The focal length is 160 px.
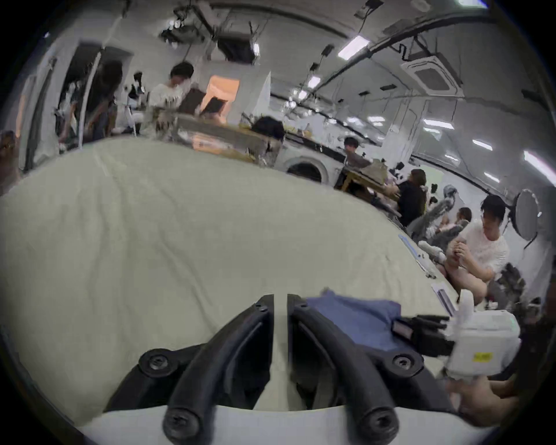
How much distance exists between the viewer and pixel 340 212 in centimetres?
50.8

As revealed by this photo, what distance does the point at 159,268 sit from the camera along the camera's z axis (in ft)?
0.491

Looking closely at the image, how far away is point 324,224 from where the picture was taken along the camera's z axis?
0.385 m

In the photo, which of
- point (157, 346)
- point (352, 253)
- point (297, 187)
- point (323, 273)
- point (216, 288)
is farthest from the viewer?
point (297, 187)

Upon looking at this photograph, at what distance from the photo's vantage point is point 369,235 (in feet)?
1.567

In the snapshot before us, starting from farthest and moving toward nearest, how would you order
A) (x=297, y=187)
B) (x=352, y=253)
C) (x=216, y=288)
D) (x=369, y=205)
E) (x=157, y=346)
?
(x=369, y=205)
(x=297, y=187)
(x=352, y=253)
(x=216, y=288)
(x=157, y=346)

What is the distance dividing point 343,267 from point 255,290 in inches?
7.30

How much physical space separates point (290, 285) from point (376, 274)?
0.248 metres

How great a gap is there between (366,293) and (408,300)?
0.606 feet

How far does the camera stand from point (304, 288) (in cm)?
21.5

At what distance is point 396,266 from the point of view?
412mm

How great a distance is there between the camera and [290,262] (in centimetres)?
24.1

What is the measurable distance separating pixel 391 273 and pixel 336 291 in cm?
25.0

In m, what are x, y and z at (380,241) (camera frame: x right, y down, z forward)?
(0.348, 0.062, 0.493)

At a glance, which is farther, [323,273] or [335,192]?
[335,192]

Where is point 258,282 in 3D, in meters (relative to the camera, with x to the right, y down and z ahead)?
(-0.025, 0.073, 0.195)

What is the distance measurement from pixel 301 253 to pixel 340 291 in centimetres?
9.3

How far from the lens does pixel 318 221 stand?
38.3 cm

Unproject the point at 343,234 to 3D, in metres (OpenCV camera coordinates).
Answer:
(0.163, 0.029, 0.393)

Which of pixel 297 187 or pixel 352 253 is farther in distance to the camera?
pixel 297 187

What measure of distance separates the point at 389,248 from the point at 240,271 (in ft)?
1.750

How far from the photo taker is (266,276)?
0.676 ft
